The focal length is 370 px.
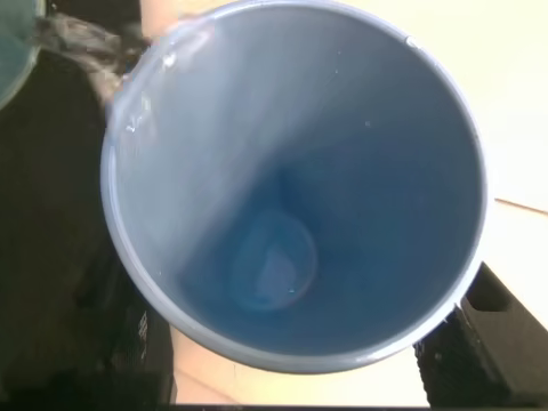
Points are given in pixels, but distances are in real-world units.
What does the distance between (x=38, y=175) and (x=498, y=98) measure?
1.000ft

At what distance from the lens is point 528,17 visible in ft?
0.856

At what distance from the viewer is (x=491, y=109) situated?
26.4 centimetres

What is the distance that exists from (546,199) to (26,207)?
336 mm

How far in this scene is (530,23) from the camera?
0.856ft

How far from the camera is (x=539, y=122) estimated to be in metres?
0.263

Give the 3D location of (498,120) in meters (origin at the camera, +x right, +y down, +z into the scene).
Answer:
(0.153, -0.058, 0.264)

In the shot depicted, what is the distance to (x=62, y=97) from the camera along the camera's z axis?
220 millimetres

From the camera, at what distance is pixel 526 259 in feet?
0.876

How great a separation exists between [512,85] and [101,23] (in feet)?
0.902

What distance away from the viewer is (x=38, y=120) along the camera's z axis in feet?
0.692

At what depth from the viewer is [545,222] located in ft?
0.870

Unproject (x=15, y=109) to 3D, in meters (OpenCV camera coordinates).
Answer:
(-0.147, -0.055, 0.199)

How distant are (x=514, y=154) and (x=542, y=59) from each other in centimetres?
6.5

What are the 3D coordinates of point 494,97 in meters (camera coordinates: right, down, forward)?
(0.151, -0.074, 0.263)

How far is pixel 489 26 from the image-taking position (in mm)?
263
